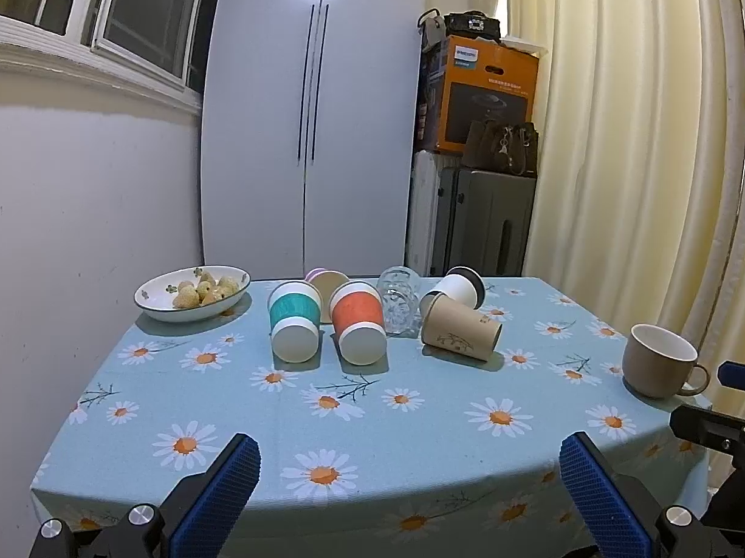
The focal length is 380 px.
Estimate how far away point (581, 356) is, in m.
0.502
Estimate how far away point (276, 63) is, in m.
1.284
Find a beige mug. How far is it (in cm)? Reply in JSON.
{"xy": [658, 358], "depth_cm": 37.6}
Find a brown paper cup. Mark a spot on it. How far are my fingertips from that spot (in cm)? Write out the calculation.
Where the fingertips would meet: at (411, 431), depth ~ 13.1 cm
Brown paper cup: at (459, 328), depth ~ 45.0 cm
Ahead = object depth - fingertip depth = 45.0 - 13.1 = 31.9 cm
Right of the fingertips ~ 5.6 cm
Down from the fingertips ~ -4.0 cm
Total distance = sqrt(ahead**2 + right**2 + down**2) = sqrt(31.9**2 + 5.6**2 + (-4.0)**2) = 32.6 cm
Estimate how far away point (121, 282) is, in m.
0.824
